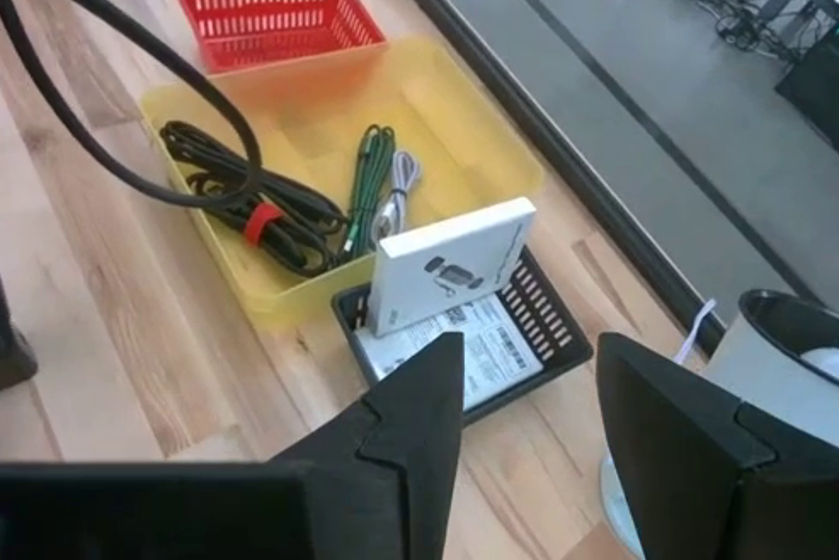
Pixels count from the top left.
Prompt: Give the end-effector-frame move to the yellow bin seen at (310, 101), all three parts.
a. right by 0.162 m, up by 0.013 m, forward by 0.407 m
b. left by 0.162 m, up by 0.013 m, forward by 0.407 m
Response: b.

